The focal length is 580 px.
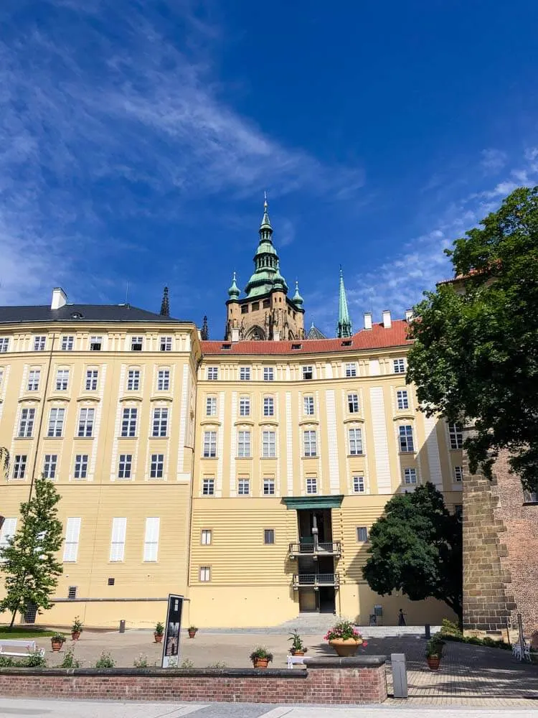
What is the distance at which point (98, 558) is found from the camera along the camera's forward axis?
38.4 meters

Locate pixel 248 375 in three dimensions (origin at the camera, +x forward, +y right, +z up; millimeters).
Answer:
(48094, -1699, -1401)

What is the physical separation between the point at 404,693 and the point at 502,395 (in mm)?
10473

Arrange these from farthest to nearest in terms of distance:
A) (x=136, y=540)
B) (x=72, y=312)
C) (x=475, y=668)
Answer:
(x=72, y=312) > (x=136, y=540) > (x=475, y=668)

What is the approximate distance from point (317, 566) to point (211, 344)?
69.7 feet

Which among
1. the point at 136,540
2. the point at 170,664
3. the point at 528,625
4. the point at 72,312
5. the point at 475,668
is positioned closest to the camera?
the point at 170,664

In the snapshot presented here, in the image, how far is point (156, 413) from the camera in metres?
42.9

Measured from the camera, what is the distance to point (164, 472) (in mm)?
41250

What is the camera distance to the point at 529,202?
22281 mm

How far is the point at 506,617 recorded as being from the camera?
2841 cm

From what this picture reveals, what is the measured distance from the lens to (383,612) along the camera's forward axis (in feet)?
131

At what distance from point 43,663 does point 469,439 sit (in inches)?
677

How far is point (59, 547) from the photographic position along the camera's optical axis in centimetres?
3325

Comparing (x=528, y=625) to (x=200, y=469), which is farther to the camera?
(x=200, y=469)

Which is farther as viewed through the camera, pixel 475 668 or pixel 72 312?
pixel 72 312

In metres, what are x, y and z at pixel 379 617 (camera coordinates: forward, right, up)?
(39.69, 7.55, -17.74)

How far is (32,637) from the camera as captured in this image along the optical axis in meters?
29.0

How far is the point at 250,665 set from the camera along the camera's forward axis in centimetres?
1888

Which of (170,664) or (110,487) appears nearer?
(170,664)

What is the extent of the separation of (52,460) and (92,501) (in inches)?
170

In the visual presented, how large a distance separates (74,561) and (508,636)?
1046 inches

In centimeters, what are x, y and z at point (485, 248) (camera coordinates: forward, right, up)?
(2336, 876, 447)

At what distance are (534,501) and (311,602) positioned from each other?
1901cm
